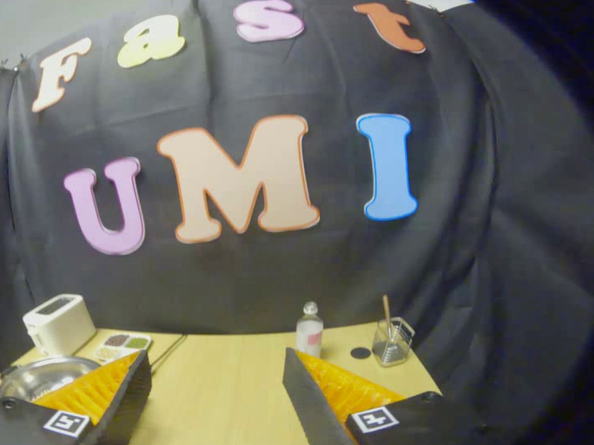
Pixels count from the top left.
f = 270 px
Tell me how far into the scene the spot at pixel 218,416 sits, measured from the camera. (in cm)
39 cm.
The spot at pixel 120,85 — depth? (in cm)
54 cm.
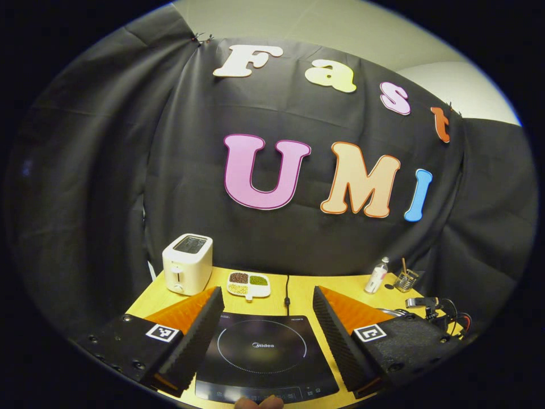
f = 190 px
Tell me how far into the scene the spot at pixel 187,186 sits, measured from the camera. (in cm)
68 cm.
The spot at pixel 271,161 — depth? (in cm)
66 cm.
